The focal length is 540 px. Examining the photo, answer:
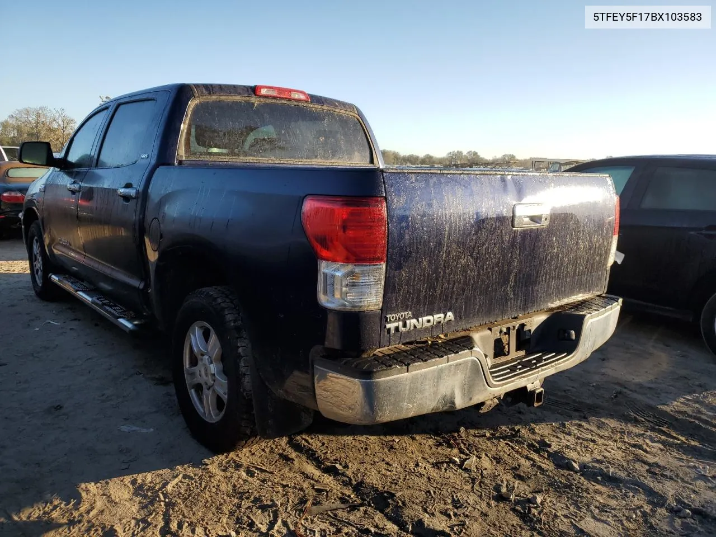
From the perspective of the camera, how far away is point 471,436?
3.14m

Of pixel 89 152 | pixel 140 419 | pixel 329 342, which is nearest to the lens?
pixel 329 342

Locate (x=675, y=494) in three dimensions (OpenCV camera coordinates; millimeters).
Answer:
(1530, 1088, 2604)

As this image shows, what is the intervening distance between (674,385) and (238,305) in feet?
10.8

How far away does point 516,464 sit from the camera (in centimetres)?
284

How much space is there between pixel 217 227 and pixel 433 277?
1086 millimetres

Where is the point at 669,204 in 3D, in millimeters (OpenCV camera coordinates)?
(2952, -606, 5113)

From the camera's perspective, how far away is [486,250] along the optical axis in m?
2.46

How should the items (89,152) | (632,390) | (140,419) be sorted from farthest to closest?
(89,152) > (632,390) > (140,419)

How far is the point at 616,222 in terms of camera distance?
127 inches

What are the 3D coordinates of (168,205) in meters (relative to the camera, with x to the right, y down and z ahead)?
(-1.08, -0.36, 3.06)

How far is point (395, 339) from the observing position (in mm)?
2215

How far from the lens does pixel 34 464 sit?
109 inches

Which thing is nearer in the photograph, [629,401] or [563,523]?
[563,523]

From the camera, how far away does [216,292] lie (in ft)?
8.93

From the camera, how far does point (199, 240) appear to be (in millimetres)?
2748

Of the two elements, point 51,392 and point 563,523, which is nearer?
point 563,523

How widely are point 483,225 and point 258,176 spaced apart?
1039 millimetres

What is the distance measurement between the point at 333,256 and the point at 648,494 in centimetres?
194

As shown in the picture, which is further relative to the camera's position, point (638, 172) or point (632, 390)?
point (638, 172)

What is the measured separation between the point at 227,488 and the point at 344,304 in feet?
3.93

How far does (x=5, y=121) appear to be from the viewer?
44.6 m

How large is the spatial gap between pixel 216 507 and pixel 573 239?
2235 mm
